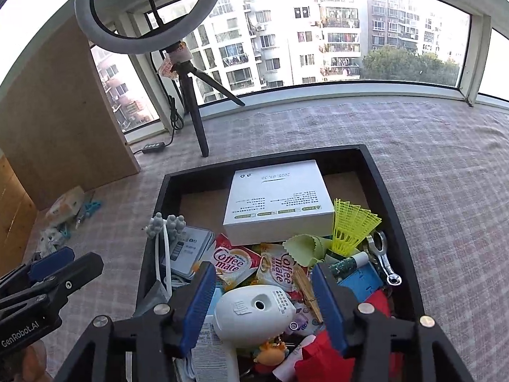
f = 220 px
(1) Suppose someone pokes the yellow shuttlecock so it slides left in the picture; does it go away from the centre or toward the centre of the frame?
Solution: toward the centre
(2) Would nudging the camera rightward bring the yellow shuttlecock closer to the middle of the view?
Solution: yes
